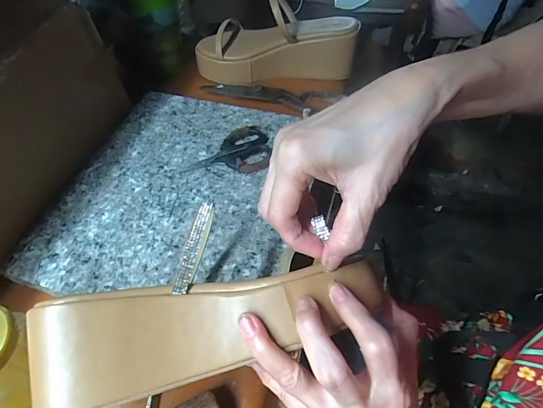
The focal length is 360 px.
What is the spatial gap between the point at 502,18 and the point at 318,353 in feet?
4.842

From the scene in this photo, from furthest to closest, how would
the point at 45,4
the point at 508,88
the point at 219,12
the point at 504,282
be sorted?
the point at 219,12 > the point at 504,282 > the point at 45,4 > the point at 508,88

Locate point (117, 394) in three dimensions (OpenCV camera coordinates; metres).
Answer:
(-0.088, 0.109, 0.198)

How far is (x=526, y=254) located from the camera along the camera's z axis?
1.042 metres

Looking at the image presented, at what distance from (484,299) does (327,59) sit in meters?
0.786

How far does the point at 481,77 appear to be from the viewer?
22.3 cm

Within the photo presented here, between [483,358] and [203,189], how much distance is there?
13.33 inches

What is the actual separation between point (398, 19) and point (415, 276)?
2.413 feet

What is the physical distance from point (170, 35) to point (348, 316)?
1.526 feet

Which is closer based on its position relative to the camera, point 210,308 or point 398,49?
point 210,308

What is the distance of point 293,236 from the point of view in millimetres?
229

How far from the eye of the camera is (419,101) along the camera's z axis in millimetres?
200

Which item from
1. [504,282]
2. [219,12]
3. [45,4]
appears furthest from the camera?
[219,12]

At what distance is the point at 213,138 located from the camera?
442 millimetres

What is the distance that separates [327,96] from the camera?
51.1cm

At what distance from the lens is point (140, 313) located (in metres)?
0.219

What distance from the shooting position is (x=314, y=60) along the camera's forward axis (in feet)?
1.728

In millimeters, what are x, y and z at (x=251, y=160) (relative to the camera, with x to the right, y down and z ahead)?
(-24, -50, 417)

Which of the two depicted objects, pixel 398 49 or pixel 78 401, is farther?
pixel 398 49

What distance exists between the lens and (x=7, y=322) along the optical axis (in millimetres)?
229

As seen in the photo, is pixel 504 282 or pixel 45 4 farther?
pixel 504 282

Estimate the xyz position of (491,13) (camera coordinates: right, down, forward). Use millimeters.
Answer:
(708, -616, 1207)

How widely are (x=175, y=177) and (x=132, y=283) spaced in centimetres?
13.2
